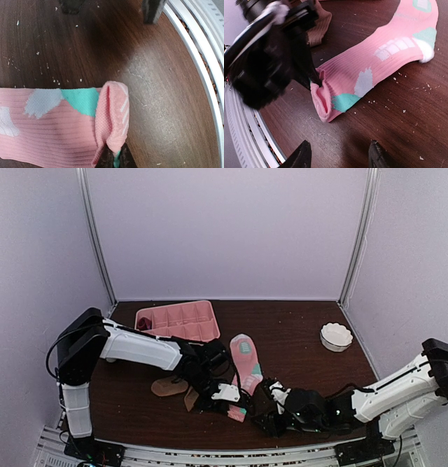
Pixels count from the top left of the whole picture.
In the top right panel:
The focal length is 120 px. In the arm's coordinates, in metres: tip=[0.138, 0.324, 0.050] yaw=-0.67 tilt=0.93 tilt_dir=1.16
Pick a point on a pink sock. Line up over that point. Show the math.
Pink sock: pixel (374, 66)
Going straight down, the gripper lands at: (351, 144)
Offset right in the picture ≈ 0.039 m
Offset up in the picture ≈ 0.088 m
Picture right, in the arm's axes = (cos(yaw), sin(yaw)) = (cos(-0.67), sin(-0.67)) = (0.784, -0.621)
Picture up, in the arm's axes = (-sin(yaw), cos(yaw)) = (0.621, 0.784)
Move = offset right × picture right + offset up × picture up = 0.039 × (0.784, -0.621) + 0.088 × (0.621, 0.784) = (0.085, 0.045) m
Goal = tip + move = (0.138, 0.324) + (0.085, 0.045) = (0.223, 0.369) m
Distance to move = √(0.085² + 0.045²) = 0.096 m
Lined up before the move (within 0.02 m)? 0.096 ≥ 0.02, so no
